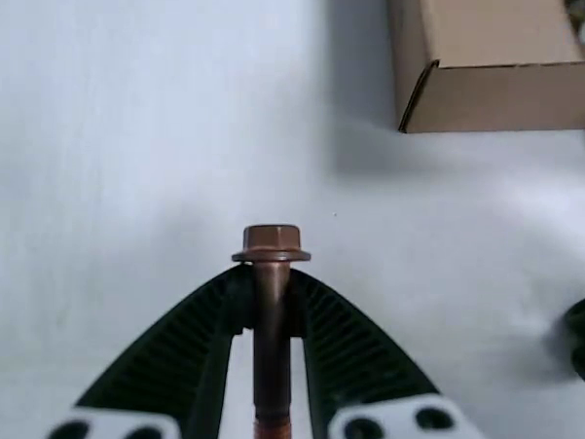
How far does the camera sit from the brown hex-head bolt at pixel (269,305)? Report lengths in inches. I'd estimate 4.8 in.
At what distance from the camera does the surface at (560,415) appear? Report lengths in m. The camera is 0.158 m from the surface at (560,415).
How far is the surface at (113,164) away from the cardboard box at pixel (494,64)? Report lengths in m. ~0.155 m
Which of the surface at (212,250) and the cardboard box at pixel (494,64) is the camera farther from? The surface at (212,250) sits farther back.
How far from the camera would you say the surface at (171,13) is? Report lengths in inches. I'd estimate 8.5 in.
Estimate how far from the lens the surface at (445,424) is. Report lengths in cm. Roughly 7.4 cm.
